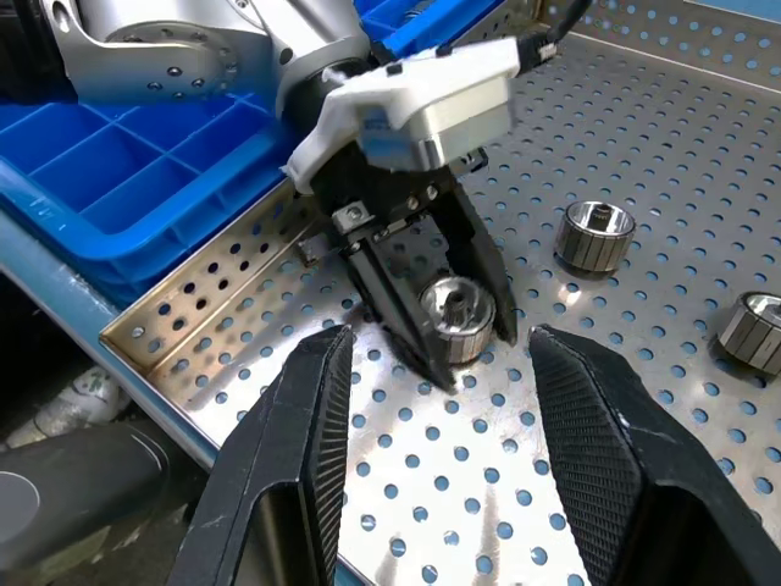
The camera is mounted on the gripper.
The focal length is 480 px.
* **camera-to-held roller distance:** 23 cm
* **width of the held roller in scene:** 3 cm
